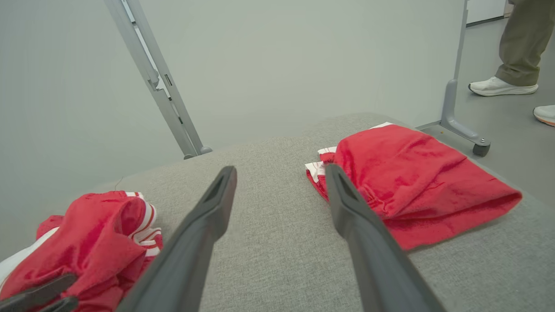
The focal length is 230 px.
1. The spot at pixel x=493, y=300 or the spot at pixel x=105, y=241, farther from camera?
The spot at pixel x=105, y=241 is further away.
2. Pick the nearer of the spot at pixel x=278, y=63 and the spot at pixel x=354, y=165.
Going with the spot at pixel x=354, y=165.
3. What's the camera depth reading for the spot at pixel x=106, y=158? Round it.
That's 73cm.
